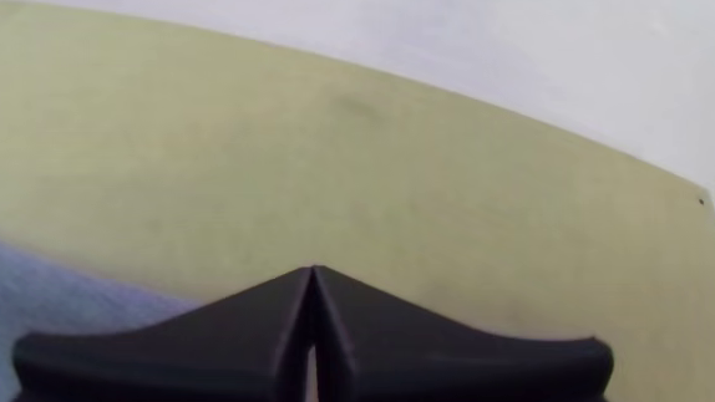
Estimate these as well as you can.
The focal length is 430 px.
The point at [130, 126] and the shirt near [4, 291] sit about 10.9 cm from each other.
The camera is separated from the point at [130, 126] by 19.9 cm.
Comparing the point at [591, 174] and the shirt near [4, 291], the more distant object is the point at [591, 174].
Taking depth into account, the point at [582, 118] and the point at [559, 234] are 24.1 cm apart.
The distance from the camera to the point at [303, 140] is 21.8 cm.
Between the point at [559, 234] and the point at [152, 193], the one lying at greater depth is the point at [559, 234].
The z-distance from the camera to the point at [613, 227] is 23.1 cm.
The range from the camera to the point at [582, 118] is 39.8 cm.
